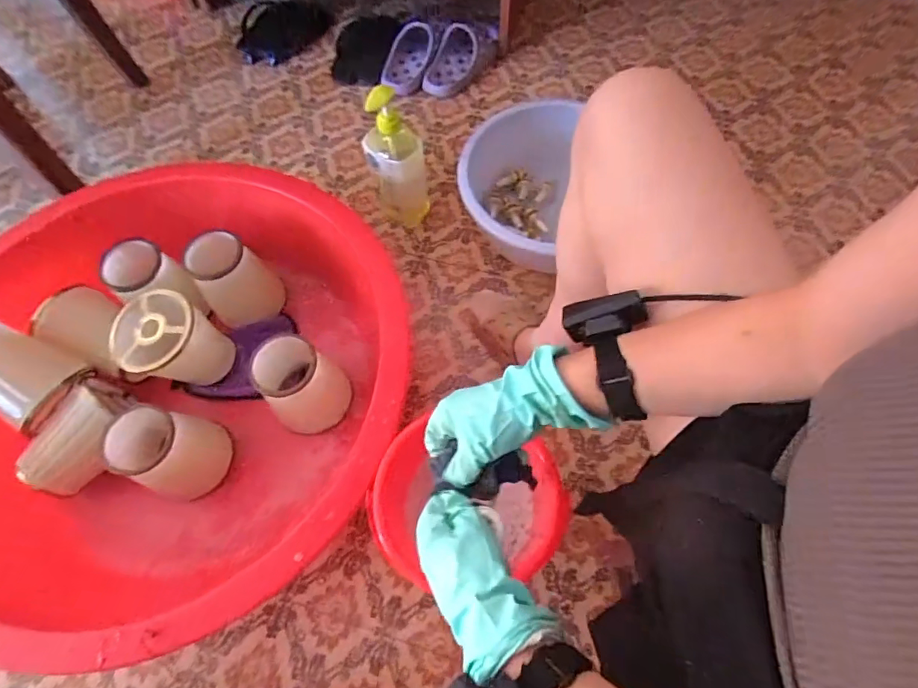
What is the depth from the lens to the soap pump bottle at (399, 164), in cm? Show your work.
Opposite edges: (371, 88), (418, 224)
Actual size across the line of sight: about 24.8 cm
Apparent size = sqrt((418 - 371)^2 + (224 - 88)^2) = 144 px
Focal length: about 490 px
Distance = focal length * actual size / apparent size = 490 * 24.8 / 144 = 84.4 cm
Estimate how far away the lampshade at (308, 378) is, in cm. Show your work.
Opposite edges: (261, 346), (338, 422)
Actual size across the line of sight: about 16.3 cm
Apparent size = sqrt((338 - 261)^2 + (422 - 346)^2) = 108 px
Distance = focal length * actual size / apparent size = 490 * 16.3 / 108 = 74.0 cm
